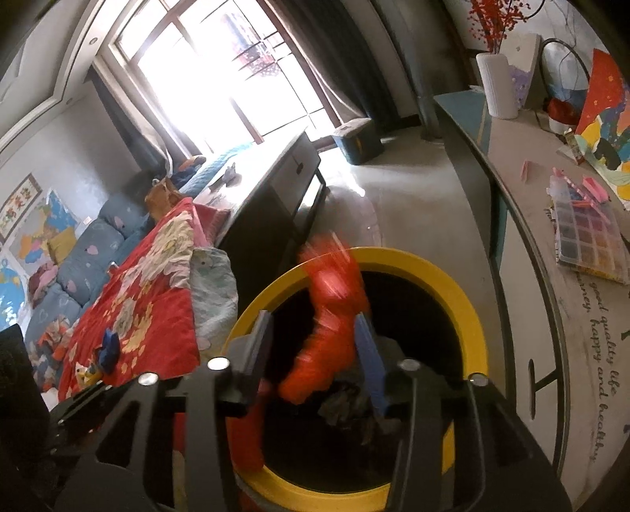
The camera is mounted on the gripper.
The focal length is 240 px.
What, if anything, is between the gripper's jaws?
A blurry, shiny red object
how far away is the red floral quilt at pixel (141, 291) from the camera in this shot
Looks like 0.3 m.
Using depth, how far is pixel (314, 118) from pixel (321, 175)?
It comes to 0.9 m.
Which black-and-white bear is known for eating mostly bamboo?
The giant panda
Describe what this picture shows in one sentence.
A gripper is positioned over a round black container with a yellow rim, with a blurry red object between its jaws, in a bright living room with a blue sofa, a red floral cover and a large window.
Check whether the distance from the camera to pixel (357, 180) exceeds 0.65 m. Answer yes or no.
yes
The yellow-rimmed trash bin at pixel (464, 307) is how far from the red floral quilt at pixel (141, 291)?
About 0.5 m.
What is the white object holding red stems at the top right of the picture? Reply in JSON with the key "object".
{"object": "vase"}
